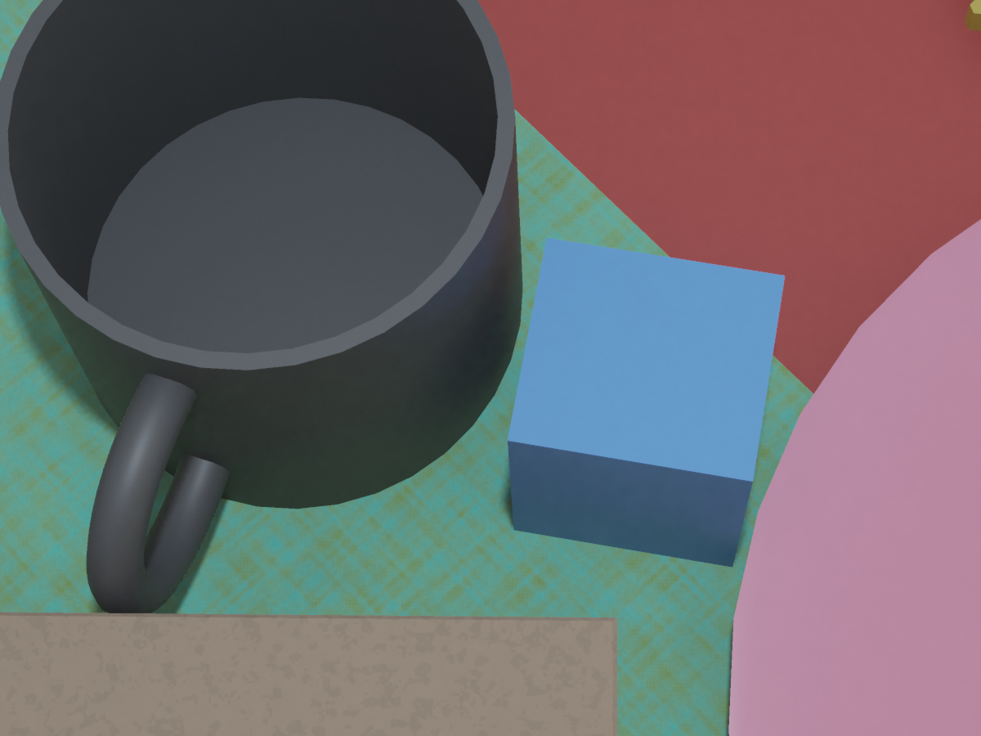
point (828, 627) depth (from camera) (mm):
455
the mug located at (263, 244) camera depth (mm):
496
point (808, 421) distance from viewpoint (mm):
466
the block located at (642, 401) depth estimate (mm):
428
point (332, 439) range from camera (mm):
445
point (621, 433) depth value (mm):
426
